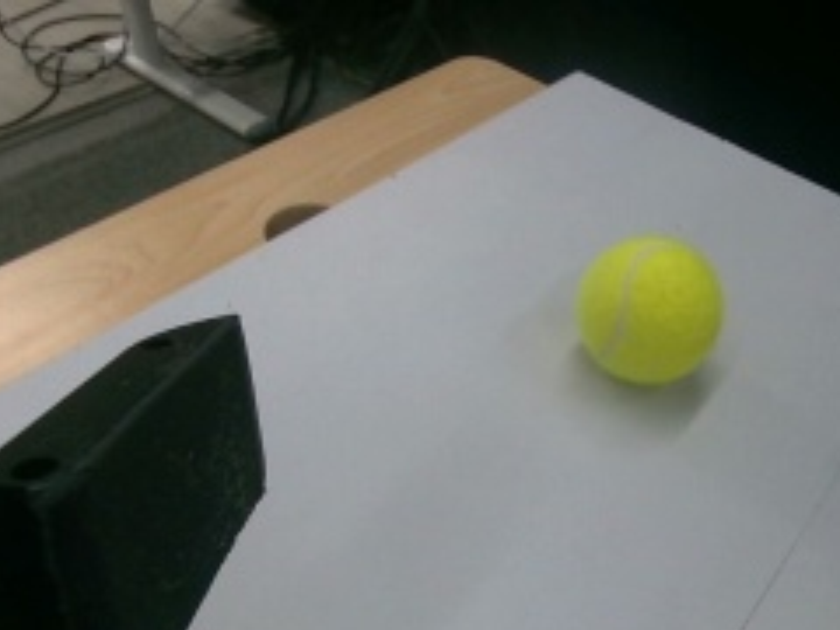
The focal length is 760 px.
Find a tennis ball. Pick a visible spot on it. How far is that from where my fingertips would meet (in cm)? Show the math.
Where the fingertips would meet: pixel (571, 387), depth ≈ 10.8 cm
Tennis ball: pixel (649, 302), depth ≈ 31.9 cm
Ahead = object depth - fingertip depth = 31.9 - 10.8 = 21.1 cm
Right of the fingertips ≈ 4.2 cm
Down from the fingertips ≈ -4.5 cm
Straight-line distance = √(ahead² + right² + down²) = √(21.1² + 4.2² + (-4.5)²) = 22.0 cm
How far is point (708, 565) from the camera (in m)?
0.304
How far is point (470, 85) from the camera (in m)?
0.581
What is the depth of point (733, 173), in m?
0.505
